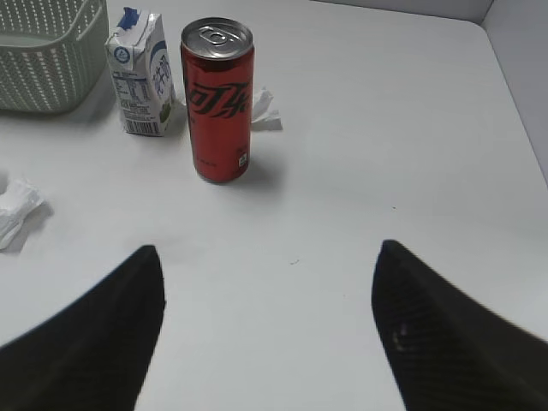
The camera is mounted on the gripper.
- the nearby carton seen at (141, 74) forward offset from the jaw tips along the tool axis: 11.4 inches
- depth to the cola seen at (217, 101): 12.9 inches
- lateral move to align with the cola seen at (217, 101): left 1.5 inches
